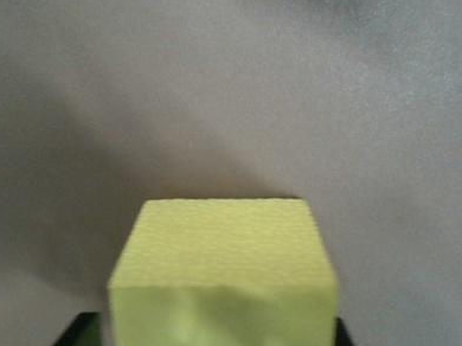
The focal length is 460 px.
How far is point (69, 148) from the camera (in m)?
0.164
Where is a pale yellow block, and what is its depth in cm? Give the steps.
Location: (224, 289)
Opposite edges: (114, 325), (333, 325)
Span in pixels = 333 − 114 = 219 px
Real span ≈ 5.5 cm
Distance from the camera = focal length × real span ÷ span in pixels = 460 × 5.5 ÷ 219 = 11.6 cm
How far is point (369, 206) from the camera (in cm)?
17.4
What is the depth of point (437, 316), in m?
0.192
